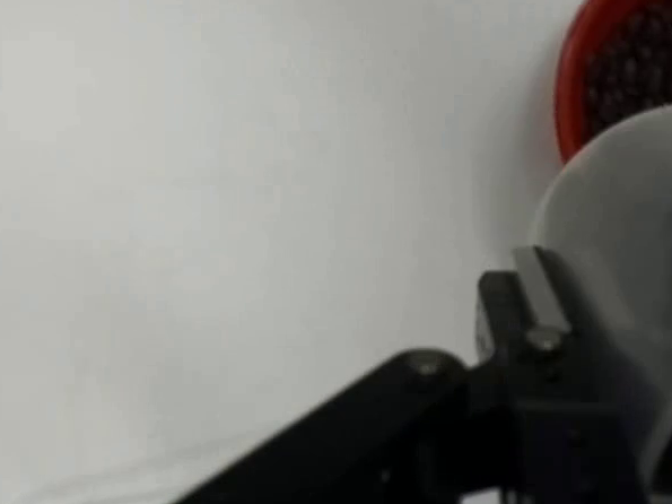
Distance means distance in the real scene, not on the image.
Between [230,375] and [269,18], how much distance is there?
18.4 centimetres

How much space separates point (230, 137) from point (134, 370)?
0.428ft

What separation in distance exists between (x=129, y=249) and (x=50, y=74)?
98 mm

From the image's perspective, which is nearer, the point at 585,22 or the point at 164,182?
the point at 585,22

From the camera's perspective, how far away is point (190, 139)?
0.429m

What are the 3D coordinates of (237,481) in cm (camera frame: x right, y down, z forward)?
(-1.1, 2.6, 9.8)

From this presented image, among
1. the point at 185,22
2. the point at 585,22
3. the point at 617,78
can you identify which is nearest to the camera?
the point at 585,22

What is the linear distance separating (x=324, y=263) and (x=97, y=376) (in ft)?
0.431

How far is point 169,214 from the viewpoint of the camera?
0.433m

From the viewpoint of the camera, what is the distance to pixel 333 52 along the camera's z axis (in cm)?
41.9

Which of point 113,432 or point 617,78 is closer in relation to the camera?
point 617,78

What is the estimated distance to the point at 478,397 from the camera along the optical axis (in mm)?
123

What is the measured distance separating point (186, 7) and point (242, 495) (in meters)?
0.367

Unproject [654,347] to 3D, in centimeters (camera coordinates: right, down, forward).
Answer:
(4.7, 1.4, 12.1)

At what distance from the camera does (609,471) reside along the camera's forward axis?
0.092m

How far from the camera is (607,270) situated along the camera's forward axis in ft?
0.468

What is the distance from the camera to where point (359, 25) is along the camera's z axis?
0.417m

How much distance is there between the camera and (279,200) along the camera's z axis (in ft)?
1.404

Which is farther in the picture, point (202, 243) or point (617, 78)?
point (202, 243)

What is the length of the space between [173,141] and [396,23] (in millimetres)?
129

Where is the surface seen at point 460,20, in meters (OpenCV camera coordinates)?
(0.063, -0.118, 0.413)

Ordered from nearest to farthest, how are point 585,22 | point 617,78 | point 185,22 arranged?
point 585,22, point 617,78, point 185,22

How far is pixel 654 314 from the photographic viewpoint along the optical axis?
4.89 inches
